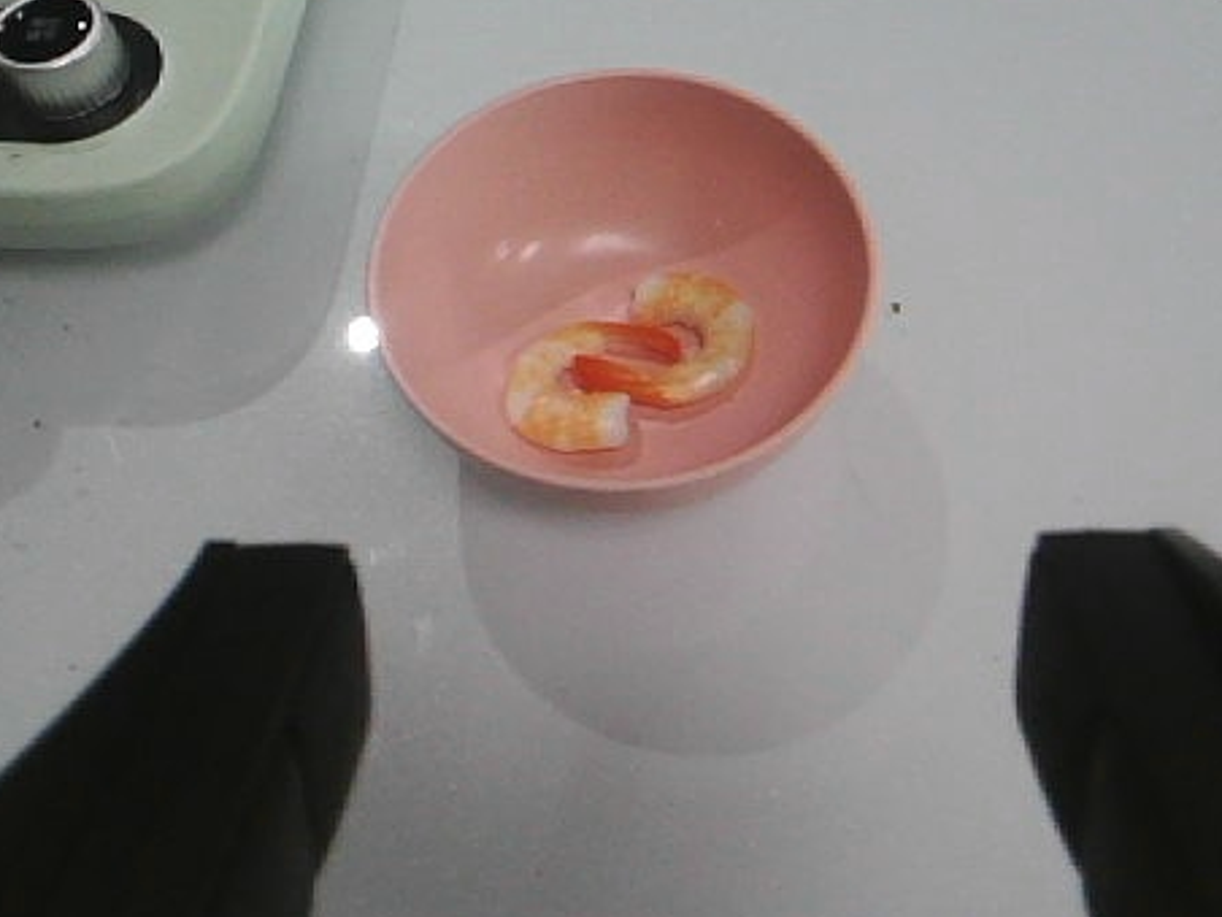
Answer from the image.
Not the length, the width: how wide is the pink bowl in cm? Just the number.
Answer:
13.4
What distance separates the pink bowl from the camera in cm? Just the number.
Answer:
40.6
